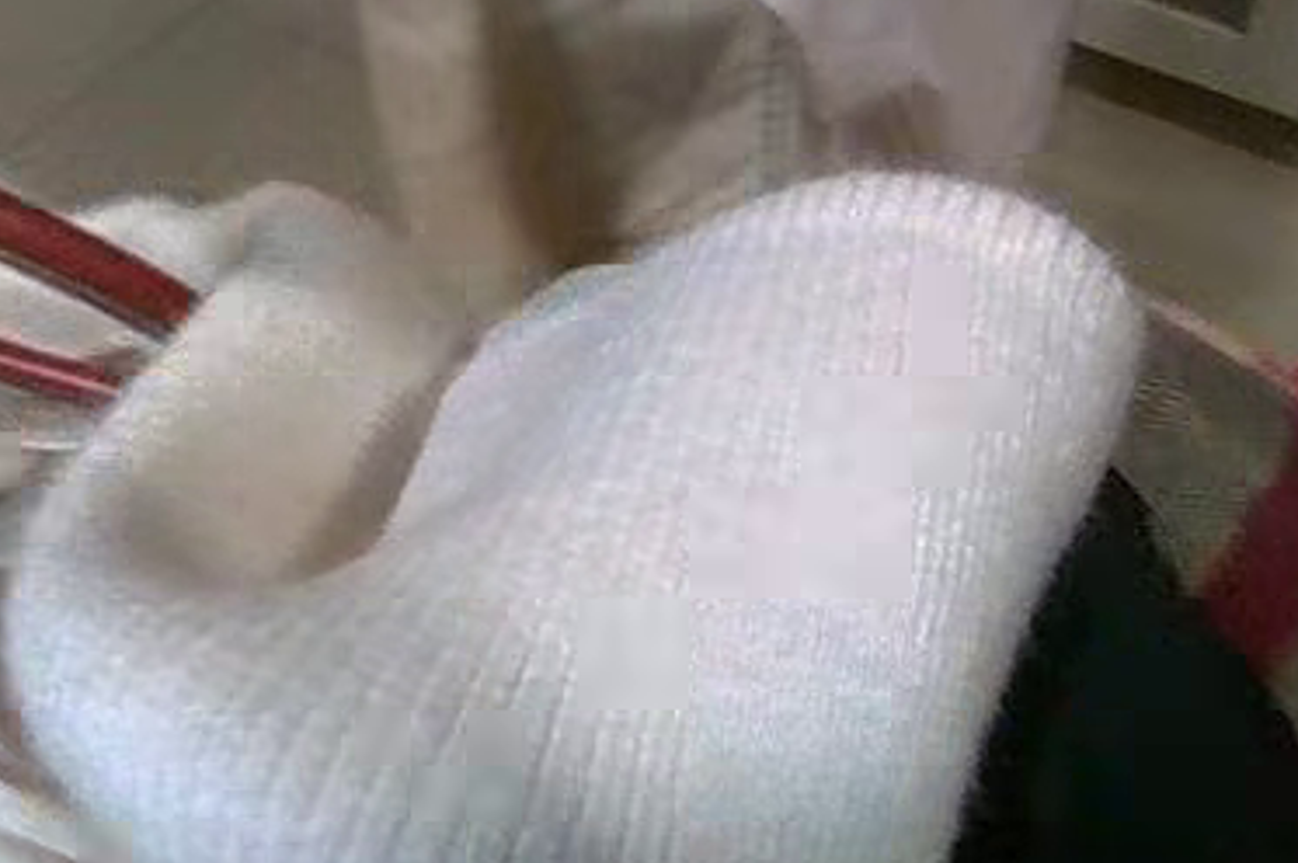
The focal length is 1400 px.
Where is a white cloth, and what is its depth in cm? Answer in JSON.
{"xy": [530, 694], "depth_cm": 5.7}
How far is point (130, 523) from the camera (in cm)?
6.8
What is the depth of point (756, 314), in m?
0.067
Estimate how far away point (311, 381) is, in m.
0.083
